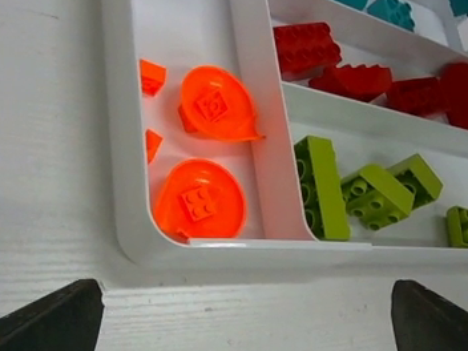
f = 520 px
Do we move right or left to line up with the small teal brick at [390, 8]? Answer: Right
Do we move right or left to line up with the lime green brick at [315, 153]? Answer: Right
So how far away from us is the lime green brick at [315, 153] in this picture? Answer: 11.9 inches
